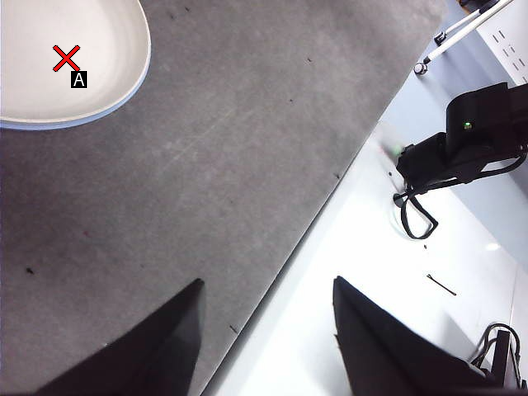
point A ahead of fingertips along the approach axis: 8 in.
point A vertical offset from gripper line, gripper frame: Up by 3 in.
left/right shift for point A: Left by 6 in.
